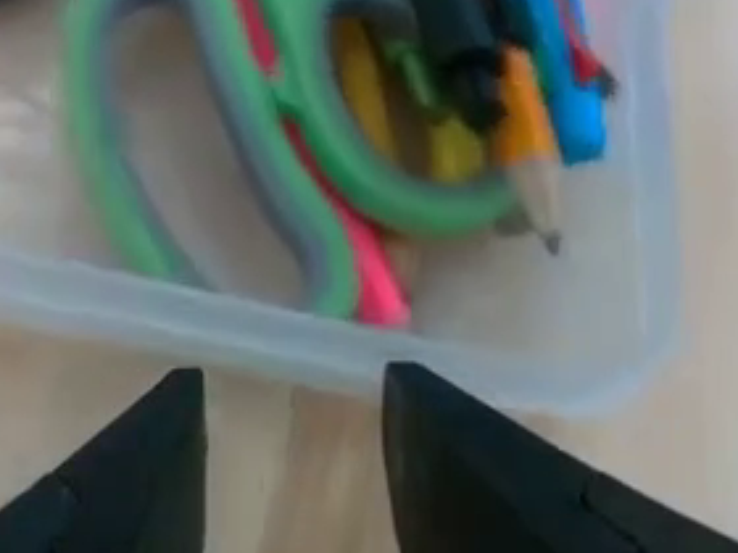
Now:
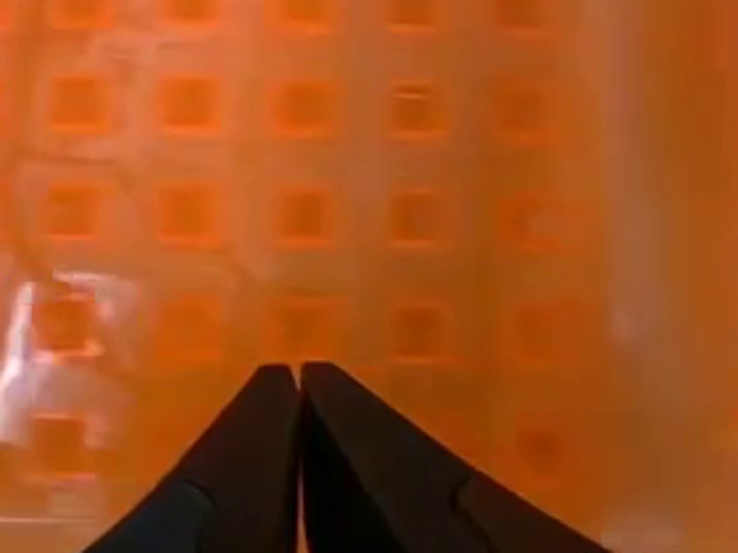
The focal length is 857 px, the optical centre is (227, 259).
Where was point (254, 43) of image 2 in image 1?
out of view
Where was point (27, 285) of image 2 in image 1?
out of view
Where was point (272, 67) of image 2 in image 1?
out of view
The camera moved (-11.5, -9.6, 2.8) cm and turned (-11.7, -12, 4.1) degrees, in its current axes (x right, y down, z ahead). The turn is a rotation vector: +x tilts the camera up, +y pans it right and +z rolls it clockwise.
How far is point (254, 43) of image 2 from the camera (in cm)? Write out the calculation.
Match in image 1: out of view, so can't triangulate
Depth ≈ 13.4 cm
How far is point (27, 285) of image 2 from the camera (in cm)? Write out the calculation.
Match in image 1: out of view, so can't triangulate
Depth ≈ 12.7 cm
